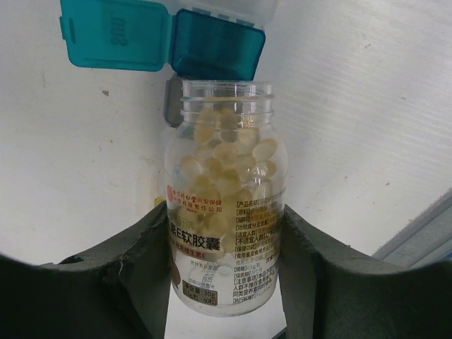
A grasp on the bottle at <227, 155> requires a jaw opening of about 4.5 centimeters.
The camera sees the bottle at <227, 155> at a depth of 9.2 centimeters.
